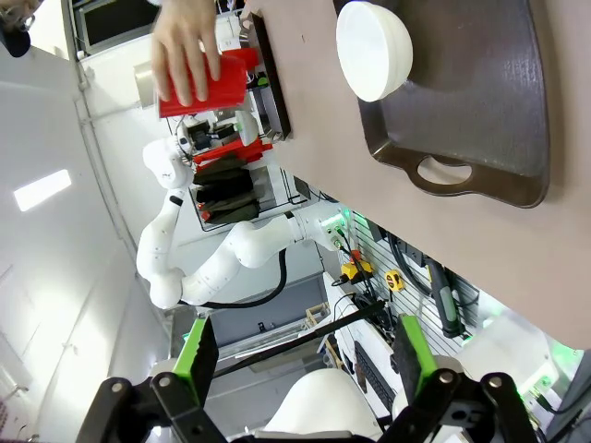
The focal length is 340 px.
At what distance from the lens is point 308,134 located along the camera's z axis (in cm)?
76.9

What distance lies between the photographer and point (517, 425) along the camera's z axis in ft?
0.213

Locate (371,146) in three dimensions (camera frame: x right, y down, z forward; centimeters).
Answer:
(9.8, -11.3, 44.2)

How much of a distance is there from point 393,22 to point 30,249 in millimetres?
2533

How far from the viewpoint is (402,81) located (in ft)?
1.033

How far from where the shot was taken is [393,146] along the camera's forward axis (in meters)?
0.425

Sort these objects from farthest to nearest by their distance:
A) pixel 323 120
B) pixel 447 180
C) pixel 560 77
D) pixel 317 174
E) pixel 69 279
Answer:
pixel 69 279 > pixel 317 174 > pixel 323 120 > pixel 447 180 > pixel 560 77

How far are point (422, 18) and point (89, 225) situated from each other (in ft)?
11.173

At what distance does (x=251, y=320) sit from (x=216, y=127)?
4.366 meters

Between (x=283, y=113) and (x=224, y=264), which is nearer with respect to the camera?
(x=283, y=113)

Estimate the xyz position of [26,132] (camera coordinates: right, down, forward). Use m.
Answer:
(-2.174, -0.766, 1.943)

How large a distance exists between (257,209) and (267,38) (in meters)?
3.779

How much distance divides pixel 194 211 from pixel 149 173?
810mm

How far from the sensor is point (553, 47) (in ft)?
0.520

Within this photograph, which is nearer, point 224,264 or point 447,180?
point 447,180

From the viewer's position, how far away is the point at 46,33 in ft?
8.044

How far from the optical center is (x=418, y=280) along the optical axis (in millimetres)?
777

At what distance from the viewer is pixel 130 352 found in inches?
117.00

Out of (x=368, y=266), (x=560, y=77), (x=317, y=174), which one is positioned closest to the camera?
(x=560, y=77)

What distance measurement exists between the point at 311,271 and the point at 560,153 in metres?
4.872

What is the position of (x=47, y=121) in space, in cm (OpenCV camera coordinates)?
(-227.7, -96.9, 230.1)

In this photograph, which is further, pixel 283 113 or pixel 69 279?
pixel 69 279

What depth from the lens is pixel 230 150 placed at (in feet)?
12.812
